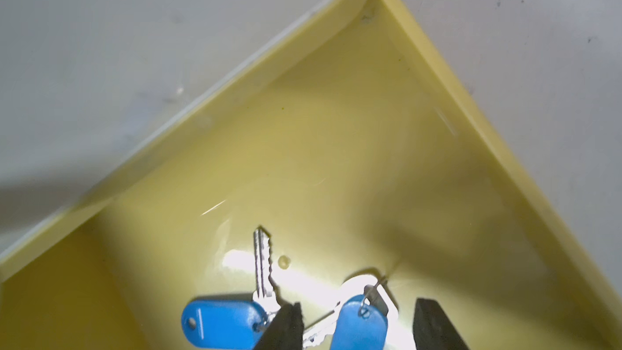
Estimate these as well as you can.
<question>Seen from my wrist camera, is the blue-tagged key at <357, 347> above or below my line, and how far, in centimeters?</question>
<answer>4.7 down</answer>
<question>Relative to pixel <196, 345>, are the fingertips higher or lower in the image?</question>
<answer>higher</answer>
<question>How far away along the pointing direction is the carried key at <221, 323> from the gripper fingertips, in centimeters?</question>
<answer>2.9</answer>
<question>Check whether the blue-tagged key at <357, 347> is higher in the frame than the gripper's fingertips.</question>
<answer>no</answer>
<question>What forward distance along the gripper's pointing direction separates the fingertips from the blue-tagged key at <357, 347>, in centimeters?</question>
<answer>1.7</answer>
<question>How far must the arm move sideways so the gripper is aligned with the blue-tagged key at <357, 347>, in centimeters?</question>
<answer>0.9 to the right</answer>
